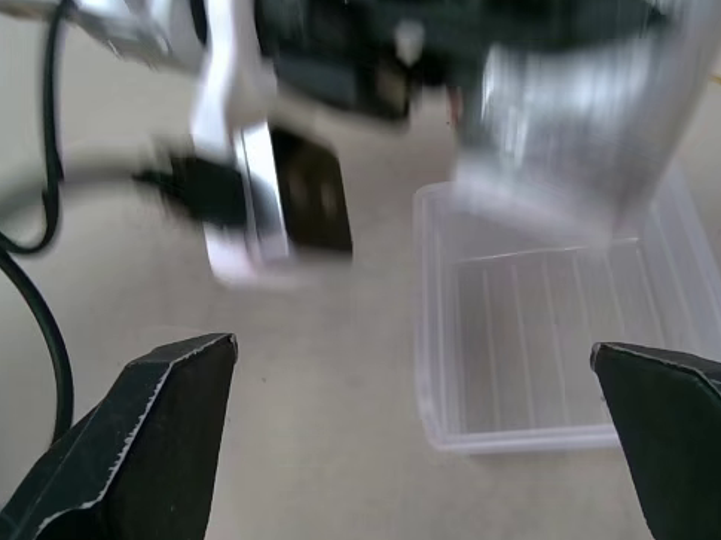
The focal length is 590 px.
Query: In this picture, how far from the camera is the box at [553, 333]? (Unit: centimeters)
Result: 24.0 cm
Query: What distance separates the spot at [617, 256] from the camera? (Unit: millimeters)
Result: 253 mm
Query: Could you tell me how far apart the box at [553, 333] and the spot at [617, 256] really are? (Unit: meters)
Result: 0.047 m
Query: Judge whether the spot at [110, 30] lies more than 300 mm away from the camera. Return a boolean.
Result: False
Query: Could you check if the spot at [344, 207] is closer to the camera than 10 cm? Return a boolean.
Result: False
